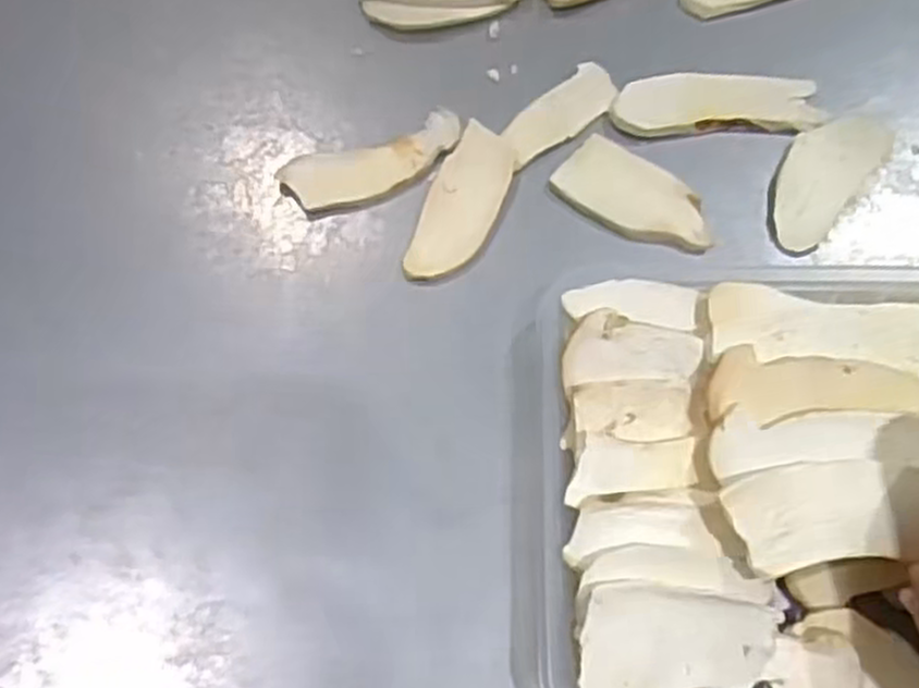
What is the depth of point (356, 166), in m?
0.29
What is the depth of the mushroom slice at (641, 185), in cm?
28.5
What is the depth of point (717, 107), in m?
0.30
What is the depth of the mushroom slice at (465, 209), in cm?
28.8
